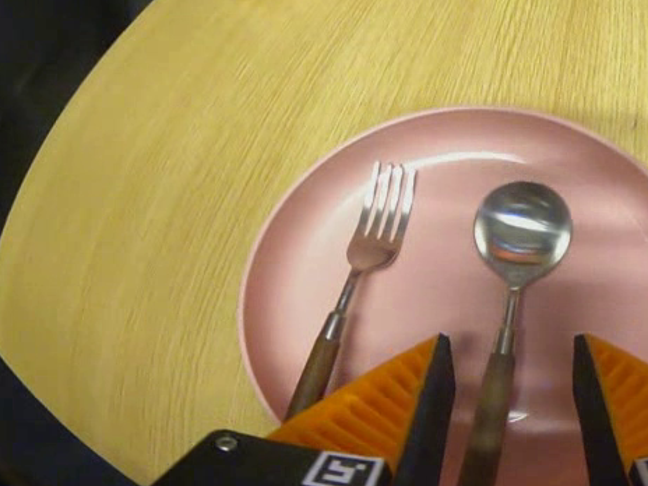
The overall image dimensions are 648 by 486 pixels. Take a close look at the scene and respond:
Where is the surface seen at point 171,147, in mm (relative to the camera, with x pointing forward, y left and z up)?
(335, 123, 74)

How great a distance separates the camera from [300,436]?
106 mm

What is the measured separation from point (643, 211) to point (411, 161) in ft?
0.396

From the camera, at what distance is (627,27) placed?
0.729ft

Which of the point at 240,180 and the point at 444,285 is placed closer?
the point at 444,285

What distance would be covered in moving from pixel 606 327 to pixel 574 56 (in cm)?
19.5

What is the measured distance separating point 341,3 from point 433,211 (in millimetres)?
242

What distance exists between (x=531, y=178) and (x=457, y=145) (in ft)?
0.144

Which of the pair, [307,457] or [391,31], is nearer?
[307,457]

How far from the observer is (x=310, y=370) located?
0.599 ft

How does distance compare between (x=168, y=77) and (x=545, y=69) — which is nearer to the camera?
(x=545, y=69)

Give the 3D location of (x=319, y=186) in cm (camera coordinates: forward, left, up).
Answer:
(23.0, 0.3, 3.2)

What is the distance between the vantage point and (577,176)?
19.4 centimetres

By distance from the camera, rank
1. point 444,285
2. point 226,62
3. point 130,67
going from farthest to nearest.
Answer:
point 130,67 → point 226,62 → point 444,285

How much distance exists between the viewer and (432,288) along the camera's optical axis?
0.694ft

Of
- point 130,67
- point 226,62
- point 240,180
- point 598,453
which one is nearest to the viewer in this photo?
point 598,453

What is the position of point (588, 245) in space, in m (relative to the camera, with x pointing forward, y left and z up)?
(0.184, -0.119, -0.004)

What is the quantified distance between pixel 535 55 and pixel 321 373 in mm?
246

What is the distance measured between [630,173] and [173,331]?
0.901 ft

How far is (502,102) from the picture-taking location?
0.240 meters

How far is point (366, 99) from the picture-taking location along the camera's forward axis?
0.280 meters

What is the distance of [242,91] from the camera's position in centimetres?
33.0

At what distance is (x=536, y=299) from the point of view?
7.41 inches
